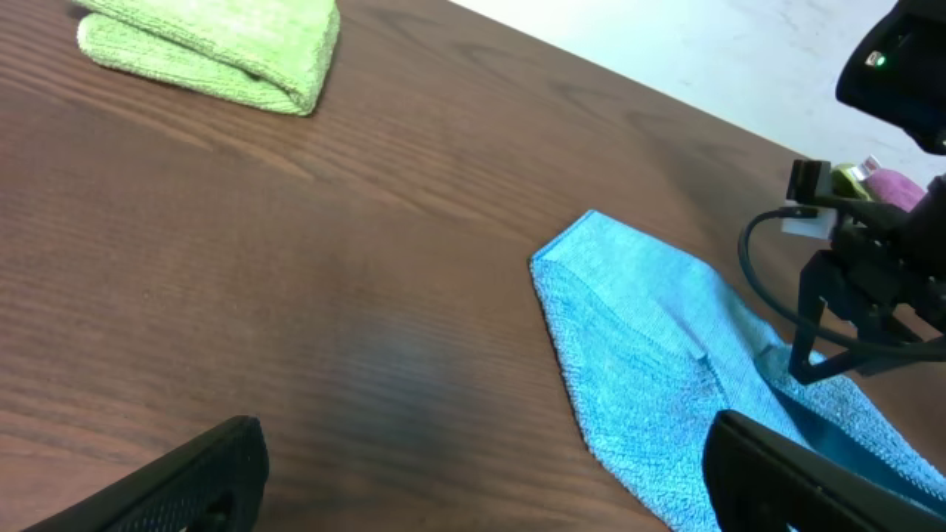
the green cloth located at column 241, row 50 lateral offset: left: 15 cm
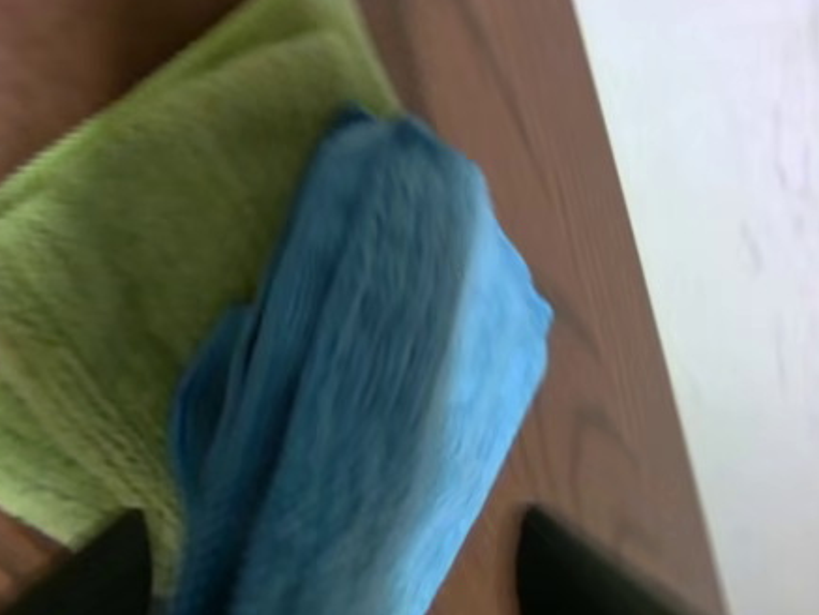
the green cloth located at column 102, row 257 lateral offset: left: 5 cm
